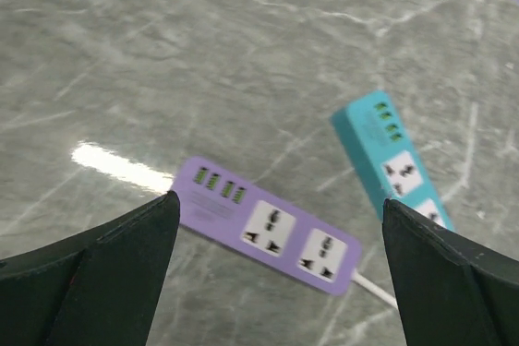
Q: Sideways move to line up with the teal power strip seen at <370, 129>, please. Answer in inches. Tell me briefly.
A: For the teal power strip seen at <370, 129>: 2.8 inches right.
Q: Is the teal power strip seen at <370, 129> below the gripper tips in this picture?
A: No.
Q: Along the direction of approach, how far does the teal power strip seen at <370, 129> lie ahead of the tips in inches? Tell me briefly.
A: Looks like 5.7 inches.
